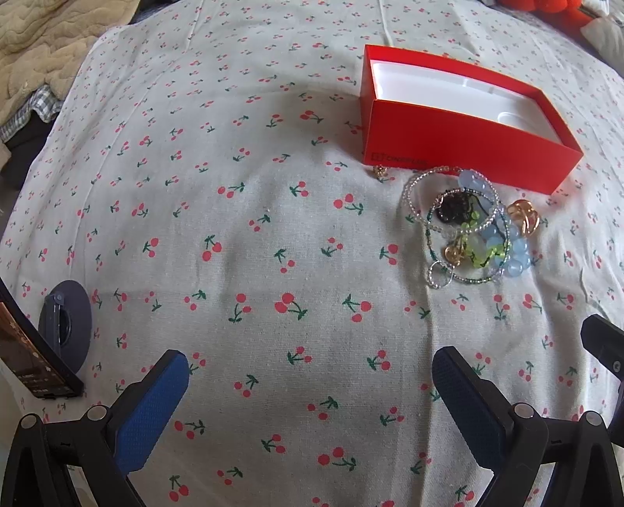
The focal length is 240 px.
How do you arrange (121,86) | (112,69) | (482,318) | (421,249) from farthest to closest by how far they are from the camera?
(112,69), (121,86), (421,249), (482,318)

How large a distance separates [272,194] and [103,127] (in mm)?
274

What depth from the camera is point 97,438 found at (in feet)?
0.16

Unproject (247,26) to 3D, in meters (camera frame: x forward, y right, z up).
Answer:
(0.314, -0.098, 0.355)

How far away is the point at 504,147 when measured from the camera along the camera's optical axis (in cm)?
15.6

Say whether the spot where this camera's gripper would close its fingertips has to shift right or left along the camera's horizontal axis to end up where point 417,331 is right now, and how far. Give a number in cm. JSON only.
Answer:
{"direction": "right", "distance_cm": 5.7}

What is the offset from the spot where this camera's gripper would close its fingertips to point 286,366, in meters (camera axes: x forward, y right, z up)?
(0.010, -0.013, -0.019)

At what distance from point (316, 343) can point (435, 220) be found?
11.0 centimetres

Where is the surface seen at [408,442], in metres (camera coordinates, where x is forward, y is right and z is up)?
(0.118, 0.049, -0.091)

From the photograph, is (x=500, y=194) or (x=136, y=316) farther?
(x=500, y=194)

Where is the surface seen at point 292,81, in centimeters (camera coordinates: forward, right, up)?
(24.1, -1.9, 17.8)

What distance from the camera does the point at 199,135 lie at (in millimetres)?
217

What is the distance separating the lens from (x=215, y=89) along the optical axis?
24.8 centimetres

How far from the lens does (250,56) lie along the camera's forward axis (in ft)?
0.90

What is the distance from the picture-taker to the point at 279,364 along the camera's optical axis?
0.14 m

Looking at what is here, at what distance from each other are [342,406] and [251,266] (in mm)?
95

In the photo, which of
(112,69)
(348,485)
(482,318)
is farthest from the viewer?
(112,69)

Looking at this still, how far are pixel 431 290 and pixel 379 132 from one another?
0.10m

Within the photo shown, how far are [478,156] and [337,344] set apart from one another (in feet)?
0.53

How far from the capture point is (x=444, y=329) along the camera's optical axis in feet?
0.47

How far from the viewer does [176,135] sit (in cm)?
22.2

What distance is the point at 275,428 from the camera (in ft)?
0.41

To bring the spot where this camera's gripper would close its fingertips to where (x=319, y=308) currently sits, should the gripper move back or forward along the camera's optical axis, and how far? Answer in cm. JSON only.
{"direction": "forward", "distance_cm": 2.4}

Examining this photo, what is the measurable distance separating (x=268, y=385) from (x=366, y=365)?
0.169 ft

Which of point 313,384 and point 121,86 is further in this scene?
point 121,86

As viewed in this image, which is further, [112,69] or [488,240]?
[112,69]

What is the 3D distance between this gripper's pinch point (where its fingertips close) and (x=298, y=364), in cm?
2.2
